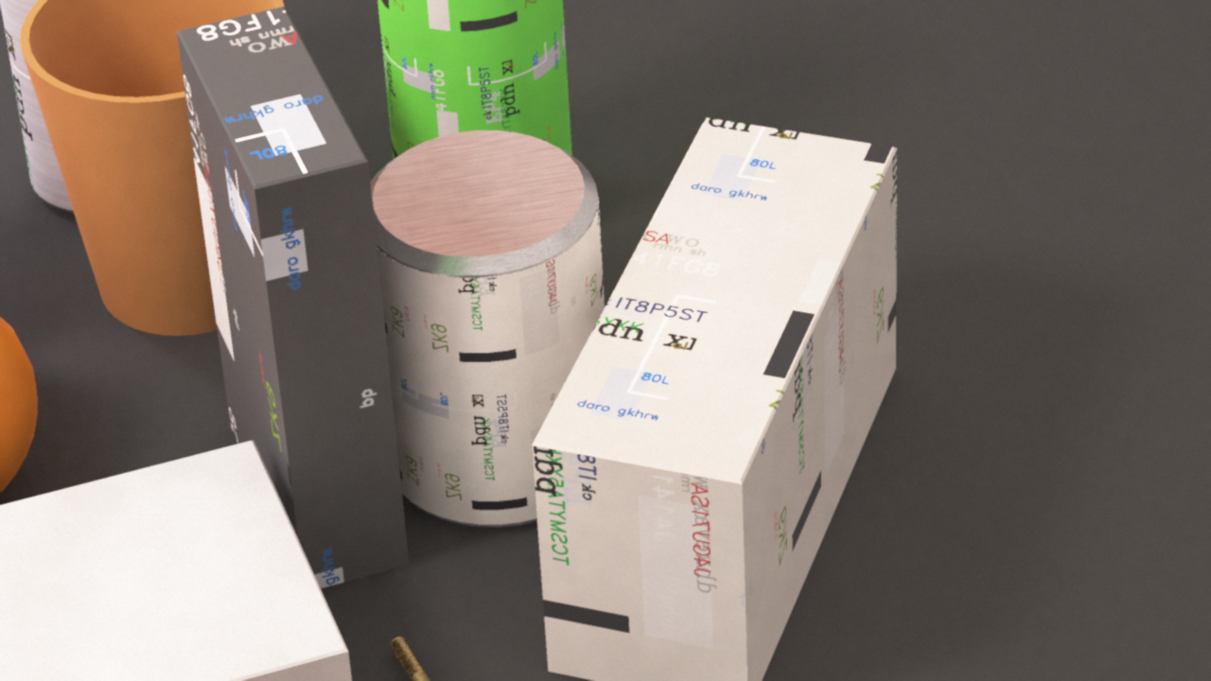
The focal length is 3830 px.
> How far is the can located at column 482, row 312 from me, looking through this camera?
About 1172 millimeters
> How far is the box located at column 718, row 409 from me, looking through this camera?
About 1129 millimeters
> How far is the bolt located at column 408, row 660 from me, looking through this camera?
About 1176 millimeters
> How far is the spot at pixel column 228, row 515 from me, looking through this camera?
About 1170 millimeters
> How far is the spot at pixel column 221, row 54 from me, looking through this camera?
About 1165 millimeters
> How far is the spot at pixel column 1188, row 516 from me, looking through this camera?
About 1222 millimeters
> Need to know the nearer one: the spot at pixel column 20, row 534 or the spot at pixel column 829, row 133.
The spot at pixel column 20, row 534
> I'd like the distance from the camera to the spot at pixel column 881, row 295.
About 1243 millimeters
